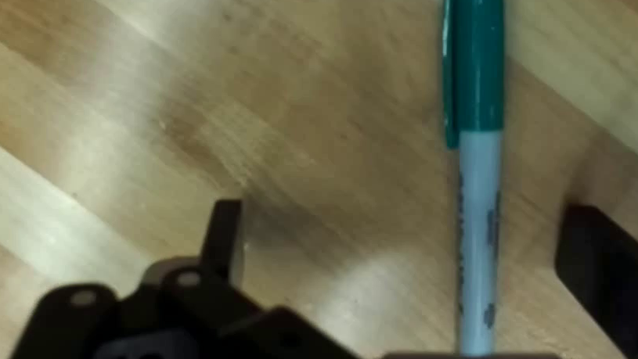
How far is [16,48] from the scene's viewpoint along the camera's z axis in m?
0.165

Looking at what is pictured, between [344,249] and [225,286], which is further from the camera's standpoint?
[344,249]

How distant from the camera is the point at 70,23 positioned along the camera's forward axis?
16.2 centimetres

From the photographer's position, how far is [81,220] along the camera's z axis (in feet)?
0.580

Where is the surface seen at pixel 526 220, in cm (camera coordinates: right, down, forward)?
(5.9, 1.1, 16.7)

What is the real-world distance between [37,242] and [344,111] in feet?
0.347

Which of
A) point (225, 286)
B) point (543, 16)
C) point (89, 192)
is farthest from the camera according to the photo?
point (89, 192)

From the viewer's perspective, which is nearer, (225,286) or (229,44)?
(225,286)

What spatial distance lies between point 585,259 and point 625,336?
21 mm

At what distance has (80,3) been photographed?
0.527ft

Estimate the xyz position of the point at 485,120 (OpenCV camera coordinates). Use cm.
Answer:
(4.3, -1.5, 15.1)

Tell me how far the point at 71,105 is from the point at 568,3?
142mm

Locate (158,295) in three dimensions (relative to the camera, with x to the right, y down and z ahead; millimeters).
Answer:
(-31, 22, 110)

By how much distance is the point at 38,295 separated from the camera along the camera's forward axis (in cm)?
18.4

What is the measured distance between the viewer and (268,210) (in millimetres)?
172

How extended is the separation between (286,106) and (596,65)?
8.4 cm

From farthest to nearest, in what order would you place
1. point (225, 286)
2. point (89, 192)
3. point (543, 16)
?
point (89, 192)
point (543, 16)
point (225, 286)

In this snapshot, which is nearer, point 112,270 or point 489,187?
point 489,187

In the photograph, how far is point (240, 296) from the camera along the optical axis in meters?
0.109

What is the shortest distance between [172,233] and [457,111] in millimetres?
92

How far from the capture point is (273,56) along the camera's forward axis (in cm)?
16.1

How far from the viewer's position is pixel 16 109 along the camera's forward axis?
0.170 metres

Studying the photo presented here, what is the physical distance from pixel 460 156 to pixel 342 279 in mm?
51
